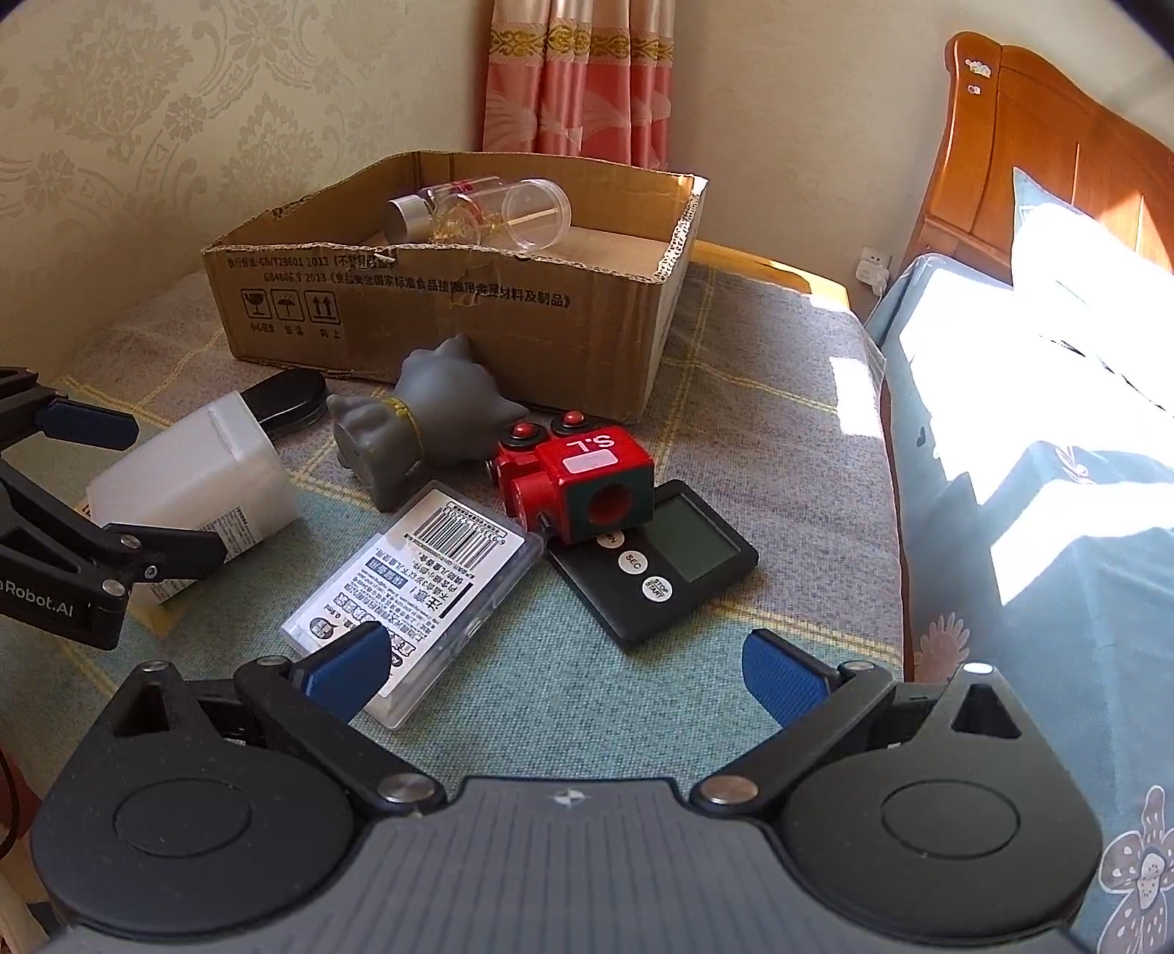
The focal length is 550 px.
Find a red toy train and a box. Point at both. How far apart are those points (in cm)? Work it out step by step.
Red toy train: at (577, 481), depth ~ 18.6 cm
Box: at (569, 326), depth ~ 22.3 cm
Offset across the image ~ 6.7 cm
Depth offset = 22.3 - 18.6 = 3.7 cm
Distance = sqrt(offset across the image**2 + depth offset**2) = sqrt(6.7**2 + 3.7**2) = 7.7 cm
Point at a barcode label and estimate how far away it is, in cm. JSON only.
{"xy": [450, 531], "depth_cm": 20.1}
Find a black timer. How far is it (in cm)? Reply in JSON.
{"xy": [650, 574], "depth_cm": 19.5}
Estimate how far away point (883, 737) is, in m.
0.078
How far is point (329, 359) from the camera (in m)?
0.271
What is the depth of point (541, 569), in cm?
20.6
